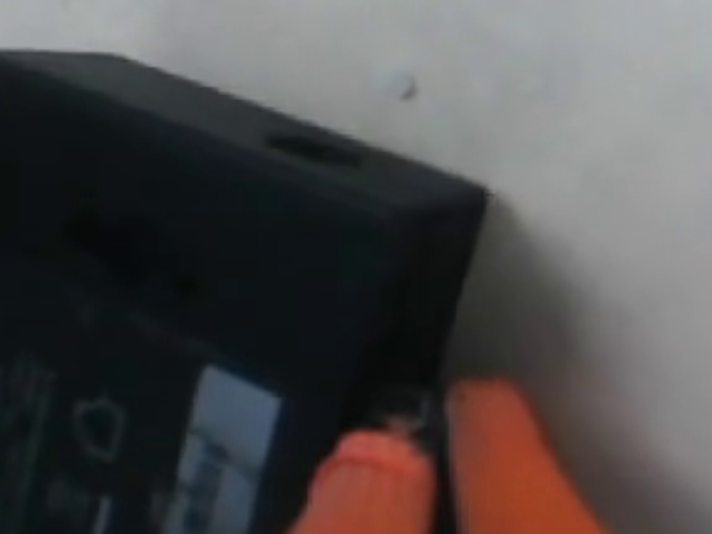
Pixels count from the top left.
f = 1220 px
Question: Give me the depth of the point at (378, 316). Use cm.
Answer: It's 11.2 centimetres away.

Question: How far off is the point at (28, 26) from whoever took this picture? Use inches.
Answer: Somewhere near 6.8 inches.

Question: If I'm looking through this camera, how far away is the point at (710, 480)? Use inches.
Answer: About 4.8 inches from the camera.

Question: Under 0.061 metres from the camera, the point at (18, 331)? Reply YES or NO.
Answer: NO.

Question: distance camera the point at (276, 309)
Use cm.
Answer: About 11.5 centimetres from the camera.

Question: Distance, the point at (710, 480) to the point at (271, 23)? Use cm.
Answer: Close to 7.3 centimetres.

